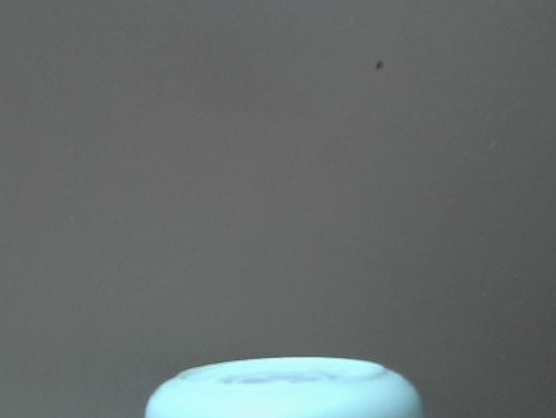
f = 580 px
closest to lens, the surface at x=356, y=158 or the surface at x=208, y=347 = The surface at x=356, y=158.
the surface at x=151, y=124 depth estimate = 30.3 centimeters.
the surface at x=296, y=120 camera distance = 27.6 centimeters.
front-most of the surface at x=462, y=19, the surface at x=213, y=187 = The surface at x=462, y=19.
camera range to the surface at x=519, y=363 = 26.3 centimeters.
